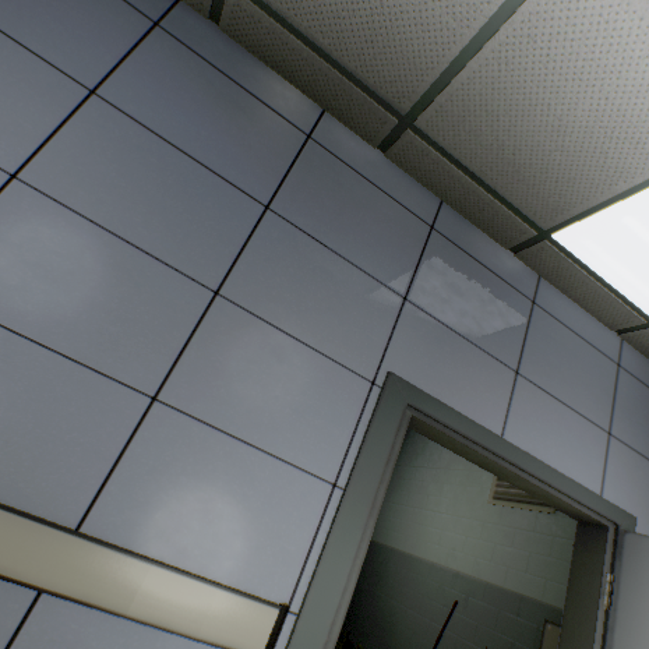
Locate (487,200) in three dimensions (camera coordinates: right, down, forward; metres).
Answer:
(0.90, -0.68, 2.42)

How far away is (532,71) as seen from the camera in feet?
5.82

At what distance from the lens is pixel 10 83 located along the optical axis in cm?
176

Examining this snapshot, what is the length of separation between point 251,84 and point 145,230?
37.3 inches

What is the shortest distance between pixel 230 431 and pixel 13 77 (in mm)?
1582

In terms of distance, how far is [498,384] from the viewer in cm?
240

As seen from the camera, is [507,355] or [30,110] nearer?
[30,110]

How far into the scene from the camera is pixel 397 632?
179 inches

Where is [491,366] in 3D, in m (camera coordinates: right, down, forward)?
(0.93, 0.23, 2.41)

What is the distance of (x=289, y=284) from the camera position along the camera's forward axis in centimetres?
203

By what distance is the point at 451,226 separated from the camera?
99.9 inches

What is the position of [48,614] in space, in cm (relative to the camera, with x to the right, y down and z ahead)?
(-86, 91, 142)

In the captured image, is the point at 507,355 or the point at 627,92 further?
the point at 507,355

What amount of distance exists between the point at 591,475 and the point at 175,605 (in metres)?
2.30

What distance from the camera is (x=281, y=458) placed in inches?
71.9

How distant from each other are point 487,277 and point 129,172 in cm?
191

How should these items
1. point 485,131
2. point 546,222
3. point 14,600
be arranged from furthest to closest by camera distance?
point 546,222, point 485,131, point 14,600

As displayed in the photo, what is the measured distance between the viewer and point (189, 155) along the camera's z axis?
198 centimetres

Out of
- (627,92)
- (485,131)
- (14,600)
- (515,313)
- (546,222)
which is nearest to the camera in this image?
(14,600)

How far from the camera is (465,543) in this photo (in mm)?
4356

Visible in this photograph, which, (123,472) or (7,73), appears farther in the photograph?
(7,73)

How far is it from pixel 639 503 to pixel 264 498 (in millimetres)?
2393

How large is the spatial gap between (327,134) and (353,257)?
0.67 meters
